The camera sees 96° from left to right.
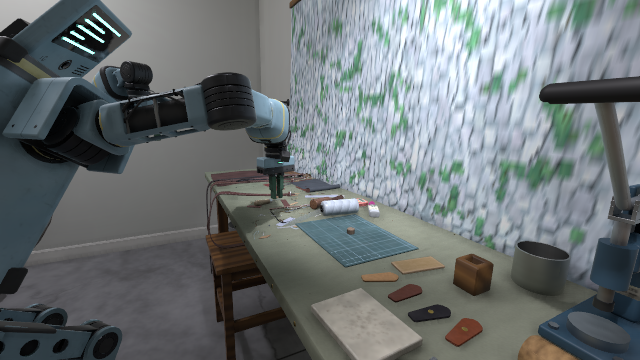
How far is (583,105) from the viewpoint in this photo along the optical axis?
0.58 meters

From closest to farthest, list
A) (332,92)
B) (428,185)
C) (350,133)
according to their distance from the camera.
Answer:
(428,185) → (350,133) → (332,92)

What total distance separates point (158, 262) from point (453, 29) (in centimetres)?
226.8

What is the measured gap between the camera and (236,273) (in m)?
1.19

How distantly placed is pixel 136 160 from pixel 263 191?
1.48 m

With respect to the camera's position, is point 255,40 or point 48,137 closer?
point 48,137

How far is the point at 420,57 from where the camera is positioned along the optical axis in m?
0.93

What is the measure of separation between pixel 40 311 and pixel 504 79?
143.5cm

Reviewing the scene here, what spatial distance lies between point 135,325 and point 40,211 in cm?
113.9

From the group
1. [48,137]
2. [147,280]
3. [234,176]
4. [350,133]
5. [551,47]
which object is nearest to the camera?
[48,137]

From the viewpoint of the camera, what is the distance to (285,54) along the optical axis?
6.491ft

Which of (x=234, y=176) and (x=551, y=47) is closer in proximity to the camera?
(x=551, y=47)

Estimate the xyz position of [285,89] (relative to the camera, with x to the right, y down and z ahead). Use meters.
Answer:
(-0.240, -0.629, 2.032)

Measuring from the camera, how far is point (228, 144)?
2.52 meters

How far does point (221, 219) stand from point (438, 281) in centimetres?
140.9

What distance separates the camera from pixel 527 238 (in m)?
0.69

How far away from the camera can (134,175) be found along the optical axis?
7.364 feet

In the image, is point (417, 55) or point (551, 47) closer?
point (551, 47)

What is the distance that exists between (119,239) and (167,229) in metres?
0.34

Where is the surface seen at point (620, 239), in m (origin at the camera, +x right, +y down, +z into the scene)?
(0.408, 0.081, 0.397)

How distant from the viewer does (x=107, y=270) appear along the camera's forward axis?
200.6 cm

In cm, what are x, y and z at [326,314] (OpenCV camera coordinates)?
(1.1, 22.1, 48.0)

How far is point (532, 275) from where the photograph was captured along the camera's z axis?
57.0 cm
